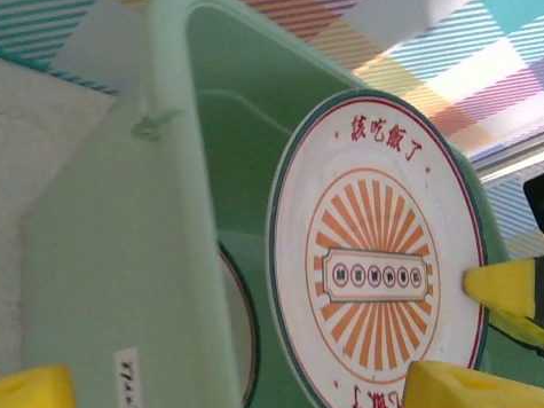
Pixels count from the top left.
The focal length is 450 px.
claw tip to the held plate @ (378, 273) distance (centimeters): 16.4
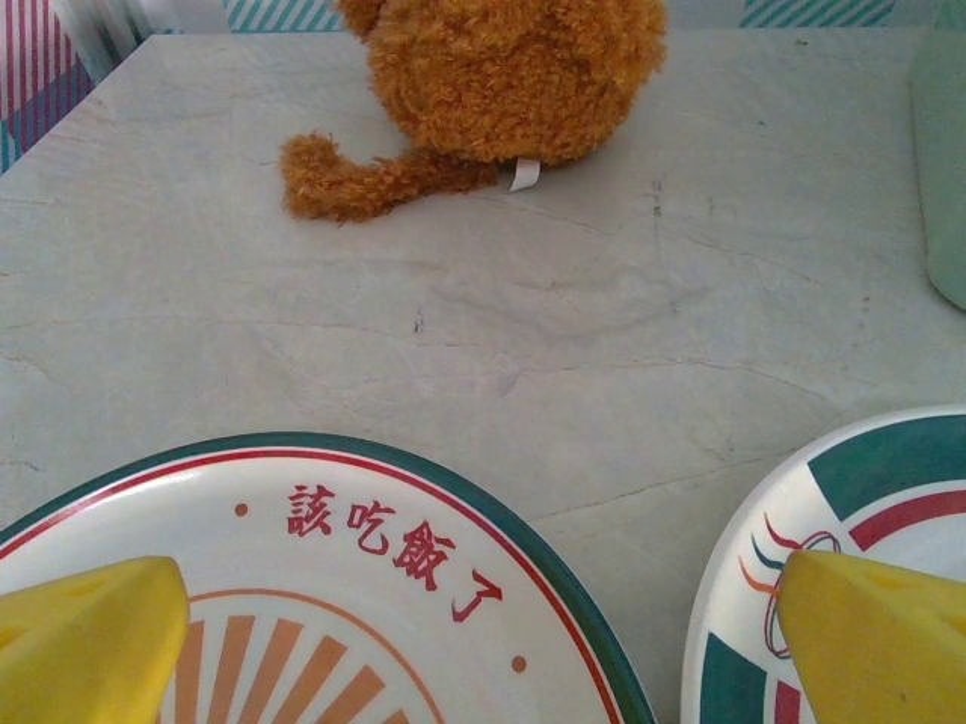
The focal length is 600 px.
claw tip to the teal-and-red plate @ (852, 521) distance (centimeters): 10.8
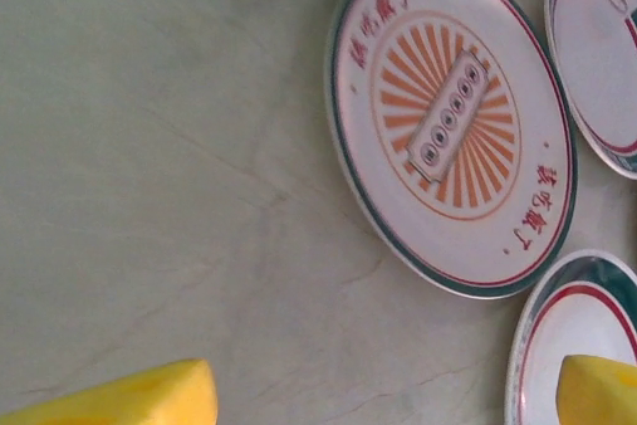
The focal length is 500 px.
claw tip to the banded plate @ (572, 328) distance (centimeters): 23.5
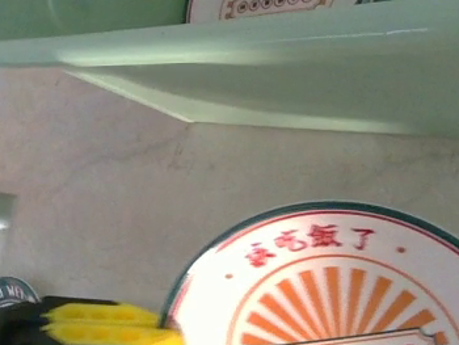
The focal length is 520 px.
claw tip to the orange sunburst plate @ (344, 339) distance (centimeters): 16.6
